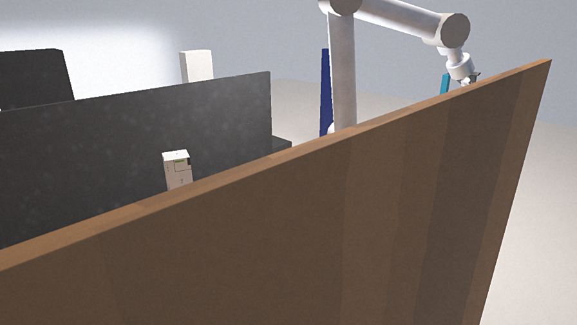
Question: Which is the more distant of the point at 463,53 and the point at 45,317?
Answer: The point at 463,53.

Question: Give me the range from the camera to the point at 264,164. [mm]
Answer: 278 mm.

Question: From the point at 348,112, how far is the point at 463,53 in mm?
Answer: 467 mm.

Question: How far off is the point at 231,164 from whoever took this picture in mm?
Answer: 1589 mm.

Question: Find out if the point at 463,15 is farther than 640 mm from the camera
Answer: Yes.

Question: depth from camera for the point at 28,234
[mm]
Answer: 1098 mm.

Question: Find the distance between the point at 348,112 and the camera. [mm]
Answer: 1193 mm.

